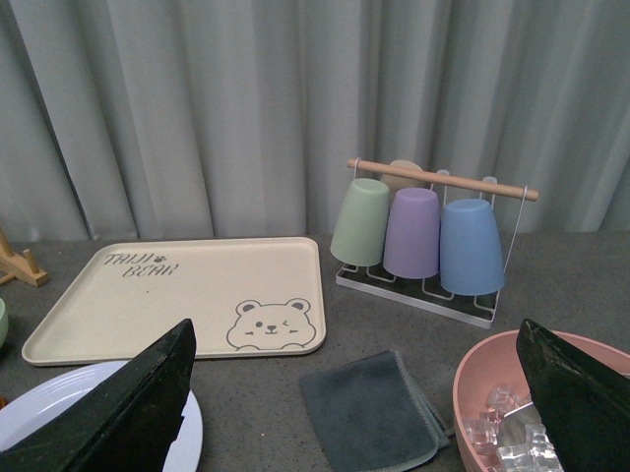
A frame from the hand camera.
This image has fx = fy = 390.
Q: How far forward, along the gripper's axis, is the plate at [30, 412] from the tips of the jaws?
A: 7.0 inches
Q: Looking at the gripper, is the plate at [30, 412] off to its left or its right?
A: left
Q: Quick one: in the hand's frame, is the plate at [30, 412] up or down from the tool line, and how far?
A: down 11.0 inches
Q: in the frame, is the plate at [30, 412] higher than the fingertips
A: no
